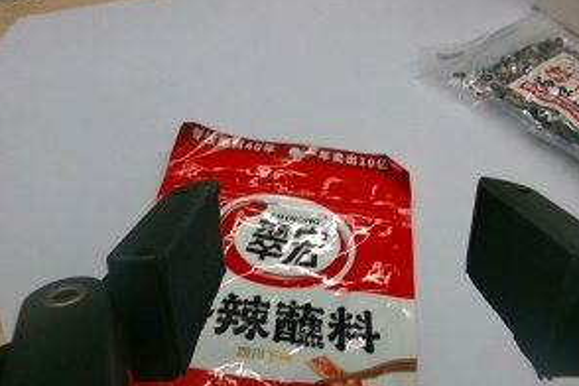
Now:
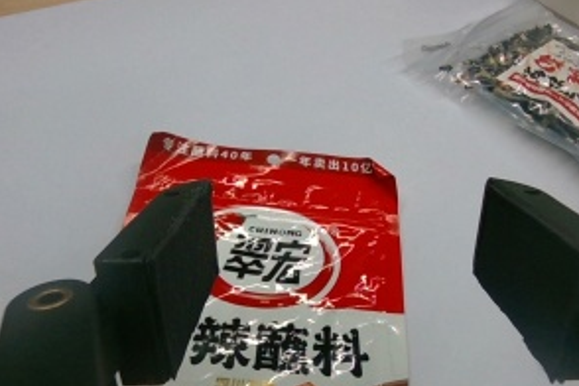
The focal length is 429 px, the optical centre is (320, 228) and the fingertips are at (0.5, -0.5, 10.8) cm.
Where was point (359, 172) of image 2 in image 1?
[375, 167]
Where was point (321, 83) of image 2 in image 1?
[341, 84]
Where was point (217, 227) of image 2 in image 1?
[240, 213]
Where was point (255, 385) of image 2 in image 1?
[274, 355]
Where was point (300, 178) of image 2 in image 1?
[319, 170]
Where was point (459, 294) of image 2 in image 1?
[467, 284]
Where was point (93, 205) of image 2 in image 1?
[126, 188]
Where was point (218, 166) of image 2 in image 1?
[242, 157]
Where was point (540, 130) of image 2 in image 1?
[549, 136]
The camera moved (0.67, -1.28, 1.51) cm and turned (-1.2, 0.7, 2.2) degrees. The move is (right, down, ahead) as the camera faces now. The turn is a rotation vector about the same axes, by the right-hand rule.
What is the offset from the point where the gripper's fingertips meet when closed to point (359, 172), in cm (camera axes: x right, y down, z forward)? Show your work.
Match in image 1: (375, 167)
Lens distortion: small
Without the rotation = (375, 167) rotated by (1.2, -0.7, -2.2) degrees = (367, 156)
Parallax in y = 156 - 172 = -16 px
Pixels from centre = 156 - 228 = -72 px
Depth = (focal length * move down - pixels from centre * move ahead) / parallax = (429 * (-1.28) - (-72) * 1.51) / (-16) = (-549.12 - (-108.72)) / (-16) = -440.4 / (-16) = 27.5 cm
Right of the camera = (x - centre x) * depth / focal length = (359 - 320) * 27.5 / 429 = 2.5 cm
Down from the camera = (y - centre y) * depth / focal length = (172 - 228) * 27.5 / 429 = -3.6 cm
Offset = (right, down, depth) - fingertips = (2.5, -3.6, 27.5) - (0.5, -0.5, 10.8) = (2.0, -3.1, 16.7) cm
Would the fingertips close on that exact spot? no
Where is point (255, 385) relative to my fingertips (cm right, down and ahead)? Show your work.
Match in image 1: (274, 355)
Lens distortion: small
Without the rotation = (274, 355) rotated by (1.2, -0.7, -2.2) degrees = (274, 347)
Parallax in y = 347 - 385 = -38 px
Pixels from centre = 347 - 228 = 119 px
Depth = (focal length * move down - pixels from centre * move ahead) / parallax = (429 * (-1.28) - 119 * 1.51) / (-38) = (-549.12 - 179.69) / (-38) = -728.81 / (-38) = 19.2 cm
Right of the camera = (x - centre x) * depth / focal length = (255 - 320) * 19.2 / 429 = -2.9 cm
Down from the camera = (y - centre y) * depth / focal length = (385 - 228) * 19.2 / 429 = 7.0 cm
Offset = (right, down, depth) - fingertips = (-2.9, 7.0, 19.2) - (0.5, -0.5, 10.8) = (-3.4, 7.5, 8.4) cm
Would the fingertips close on that exact spot? no
